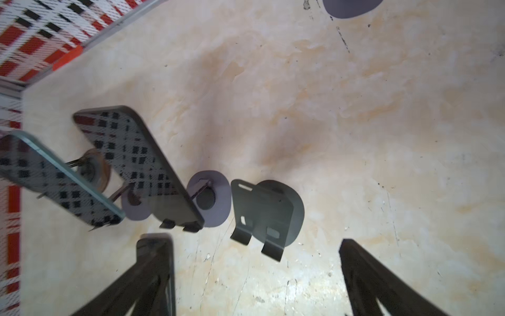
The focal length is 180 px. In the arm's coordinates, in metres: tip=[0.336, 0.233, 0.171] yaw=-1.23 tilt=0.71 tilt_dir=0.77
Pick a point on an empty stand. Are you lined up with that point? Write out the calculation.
Empty stand: at (262, 213)
Going straight down, the gripper lands at: (280, 226)
Error right in the picture ~ -0.016 m
Error up in the picture ~ 0.010 m
Picture right, in the arm's axes = (cos(yaw), sin(yaw)) = (cos(-1.23), sin(-1.23)) = (0.334, -0.942)
Picture up, in the arm's axes = (-sin(yaw), cos(yaw)) = (0.942, 0.334)
Move = error right * picture right + error up * picture up = -0.016 * (0.334, -0.942) + 0.010 * (0.942, 0.334) = (0.004, 0.018) m
Goal = tip + move = (0.336, 0.233) + (0.004, 0.018) = (0.340, 0.251) m
Length of the move = sqrt(0.004**2 + 0.018**2) = 0.018 m
Lined up (within 0.02 m)? 0.018 < 0.02, so yes
